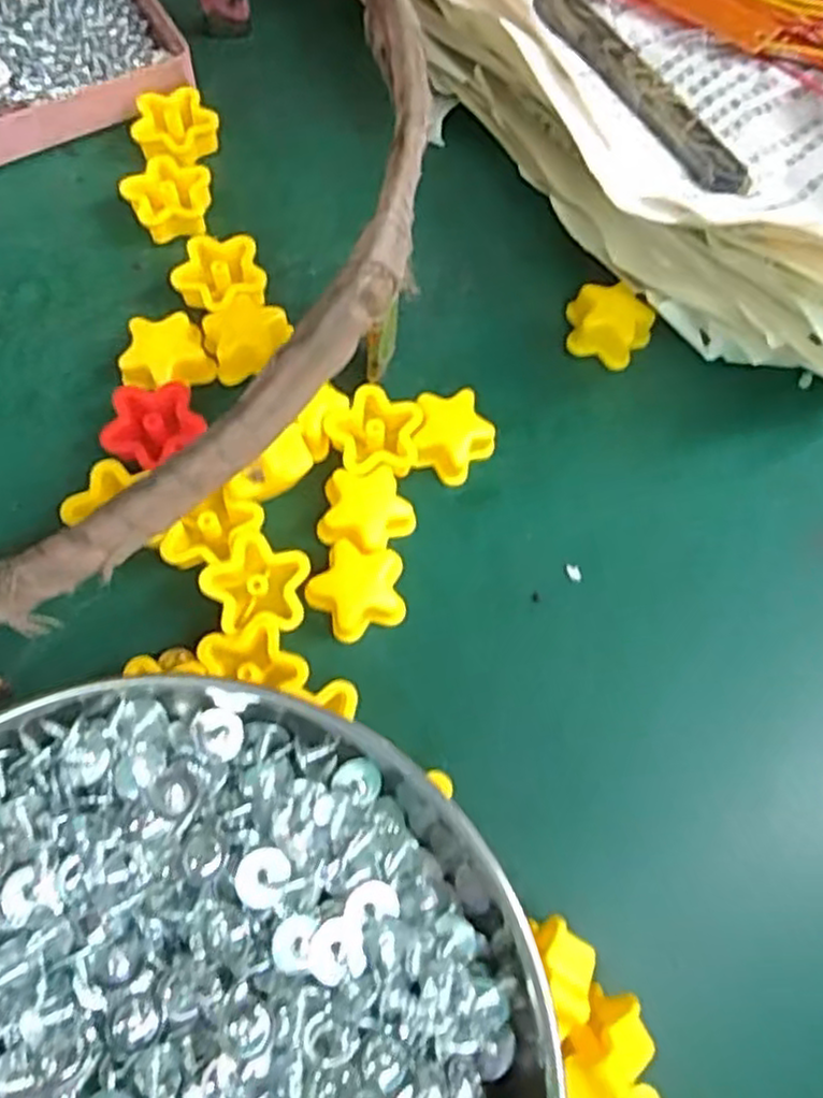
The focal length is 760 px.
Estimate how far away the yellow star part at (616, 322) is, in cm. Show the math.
Opposite edges: (565, 318), (655, 318)
Actual size ≈ 2.7 cm
Size in the image = 655 - 565 = 90 px
Distance = focal length * actual size / size in the image = 760 * 2.7 / 90 = 22.8 cm
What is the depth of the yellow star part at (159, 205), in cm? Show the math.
Opposite edges: (120, 196), (211, 196)
Actual size ≈ 2.9 cm
Size in the image = 211 - 120 = 91 px
Distance = focal length * actual size / size in the image = 760 * 2.9 / 91 = 24.2 cm
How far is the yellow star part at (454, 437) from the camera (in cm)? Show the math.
Opposite edges: (458, 391), (457, 487)
Actual size ≈ 2.7 cm
Size in the image = sqrt((458 - 457)^2 + (487 - 391)^2) = 96 px
Distance = focal length * actual size / size in the image = 760 * 2.7 / 96 = 21.4 cm
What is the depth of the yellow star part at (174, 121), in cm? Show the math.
Opposite edges: (130, 126), (219, 125)
Actual size ≈ 2.9 cm
Size in the image = sqrt((219 - 130)^2 + (126 - 125)^2) = 89 px
Distance = focal length * actual size / size in the image = 760 * 2.9 / 89 = 24.8 cm
